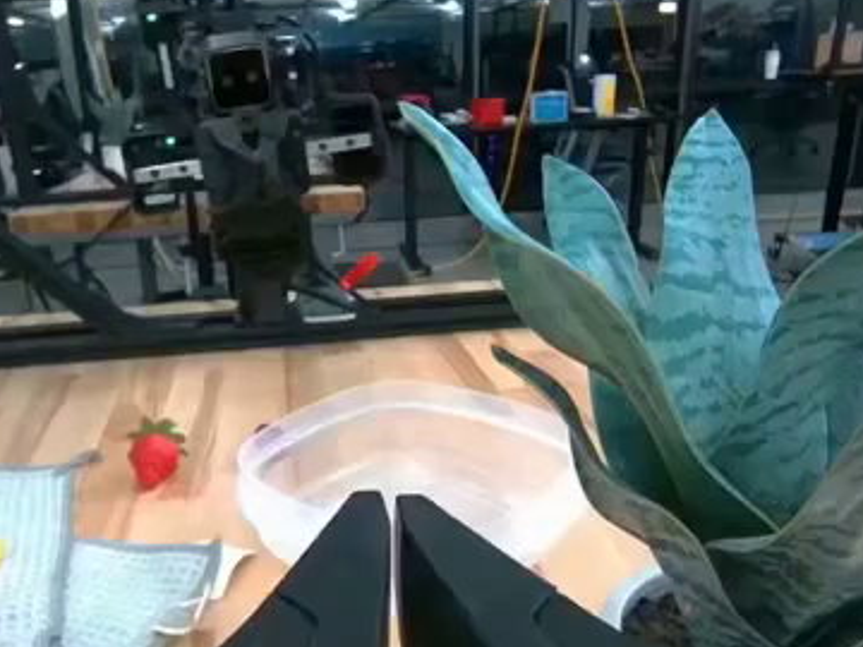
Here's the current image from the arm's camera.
Relative to my fingertips, how far to the side is the strawberry at (159, 451)?
[A] right by 0.12 metres
[B] left by 0.12 metres
-> B
How far ahead of the fingertips is the strawberry at (159, 451), measured along the gripper's pointing direction?
[A] 0.18 metres
[B] 1.43 metres
[C] 0.36 metres
[D] 0.72 metres
-> C
